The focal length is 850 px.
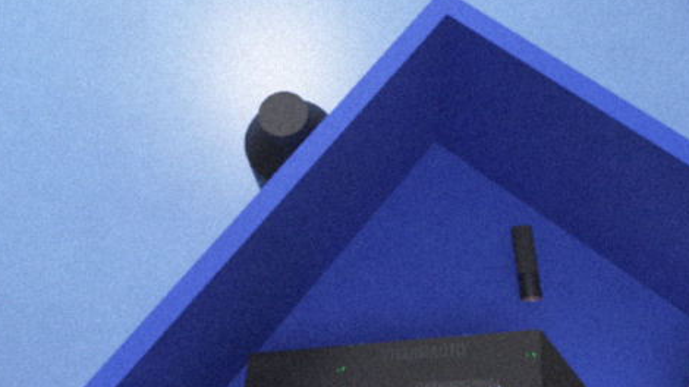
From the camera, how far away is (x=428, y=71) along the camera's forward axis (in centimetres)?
50.1

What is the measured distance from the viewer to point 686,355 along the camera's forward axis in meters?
0.554

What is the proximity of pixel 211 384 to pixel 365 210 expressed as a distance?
153 millimetres

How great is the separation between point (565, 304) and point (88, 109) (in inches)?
15.00

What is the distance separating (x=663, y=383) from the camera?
0.548 m

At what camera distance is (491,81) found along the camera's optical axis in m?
0.490

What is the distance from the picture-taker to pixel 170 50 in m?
0.665

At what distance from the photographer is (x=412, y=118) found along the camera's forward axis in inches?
20.99

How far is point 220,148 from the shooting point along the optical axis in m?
0.631

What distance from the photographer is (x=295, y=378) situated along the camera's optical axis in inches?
18.33

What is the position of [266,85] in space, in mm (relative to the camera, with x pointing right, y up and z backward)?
(-61, 83, -648)

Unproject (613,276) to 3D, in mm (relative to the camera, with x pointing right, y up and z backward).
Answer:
(179, -55, -575)

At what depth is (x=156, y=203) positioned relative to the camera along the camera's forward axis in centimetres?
61.8

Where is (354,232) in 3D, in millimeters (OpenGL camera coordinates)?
(6, -27, -587)
